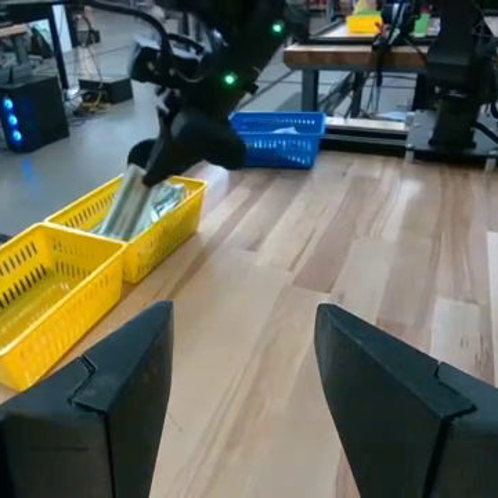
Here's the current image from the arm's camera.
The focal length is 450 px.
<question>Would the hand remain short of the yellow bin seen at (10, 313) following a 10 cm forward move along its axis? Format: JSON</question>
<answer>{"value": true}</answer>
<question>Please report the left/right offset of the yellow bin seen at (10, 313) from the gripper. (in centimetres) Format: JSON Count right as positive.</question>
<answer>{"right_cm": -19.7}</answer>
